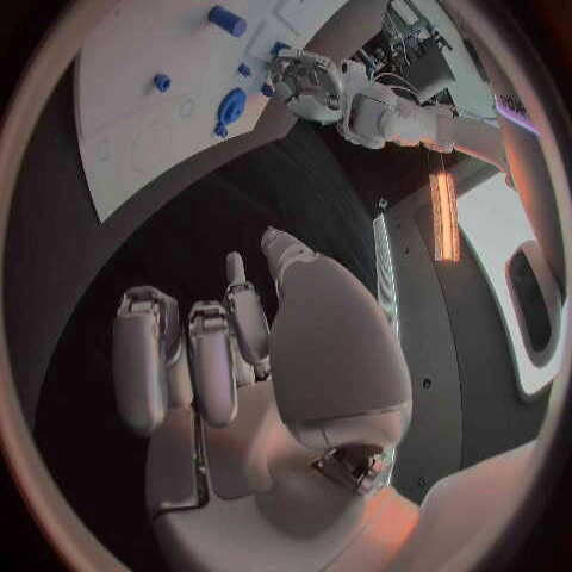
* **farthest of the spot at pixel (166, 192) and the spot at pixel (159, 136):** the spot at pixel (166, 192)
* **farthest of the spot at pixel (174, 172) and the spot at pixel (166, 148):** the spot at pixel (174, 172)
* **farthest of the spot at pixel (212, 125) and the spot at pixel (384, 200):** the spot at pixel (384, 200)
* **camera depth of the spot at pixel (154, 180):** 202 millimetres
